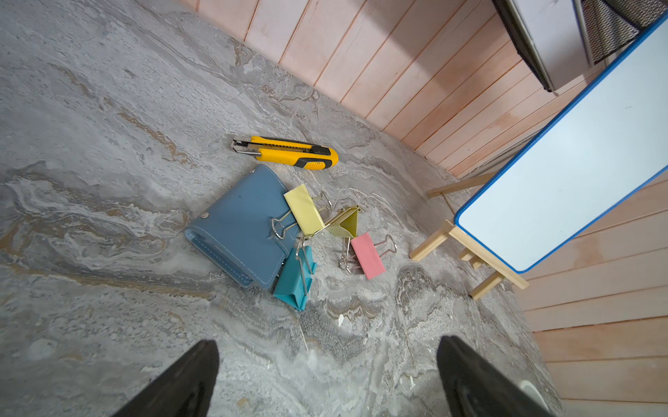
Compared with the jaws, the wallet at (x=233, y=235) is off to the left.
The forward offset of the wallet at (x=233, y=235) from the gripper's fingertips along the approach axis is 10.3 cm.
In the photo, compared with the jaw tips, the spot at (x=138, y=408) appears lower.
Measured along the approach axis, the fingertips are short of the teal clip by 10.2 cm.
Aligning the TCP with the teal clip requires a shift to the left.
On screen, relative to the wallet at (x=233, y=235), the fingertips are lower.
